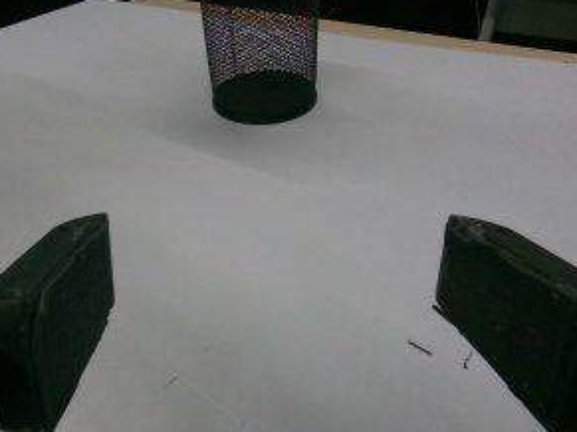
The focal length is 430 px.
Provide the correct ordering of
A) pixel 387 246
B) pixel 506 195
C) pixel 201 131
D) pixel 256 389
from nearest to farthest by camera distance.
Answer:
pixel 256 389, pixel 387 246, pixel 506 195, pixel 201 131

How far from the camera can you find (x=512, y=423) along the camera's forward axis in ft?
0.526

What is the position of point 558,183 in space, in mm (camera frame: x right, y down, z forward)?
(151, -19, 262)

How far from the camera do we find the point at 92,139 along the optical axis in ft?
1.001

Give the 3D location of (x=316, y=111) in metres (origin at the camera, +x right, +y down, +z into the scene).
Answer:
(0.020, -0.078, 0.329)

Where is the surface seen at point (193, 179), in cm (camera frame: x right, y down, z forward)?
(-6.0, -2.3, 26.8)

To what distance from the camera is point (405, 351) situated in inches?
7.09

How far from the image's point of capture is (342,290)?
0.665 feet

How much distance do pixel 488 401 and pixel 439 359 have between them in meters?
0.021

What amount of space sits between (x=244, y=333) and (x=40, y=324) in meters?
0.131

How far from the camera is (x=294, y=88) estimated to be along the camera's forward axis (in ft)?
1.007

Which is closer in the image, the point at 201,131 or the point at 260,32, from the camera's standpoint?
the point at 260,32

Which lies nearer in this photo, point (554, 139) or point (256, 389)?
point (256, 389)

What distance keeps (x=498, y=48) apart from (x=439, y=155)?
257 millimetres

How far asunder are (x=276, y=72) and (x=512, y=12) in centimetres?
152.9

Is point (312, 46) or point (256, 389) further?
point (312, 46)

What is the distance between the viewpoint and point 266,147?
0.294 m

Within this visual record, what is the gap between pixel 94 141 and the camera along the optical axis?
11.94 inches

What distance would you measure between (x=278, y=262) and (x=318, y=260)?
2.0 centimetres

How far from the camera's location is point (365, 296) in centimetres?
20.0

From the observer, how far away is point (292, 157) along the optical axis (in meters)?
0.284

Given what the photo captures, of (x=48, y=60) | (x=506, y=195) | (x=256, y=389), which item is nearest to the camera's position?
(x=256, y=389)

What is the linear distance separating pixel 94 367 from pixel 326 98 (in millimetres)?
260
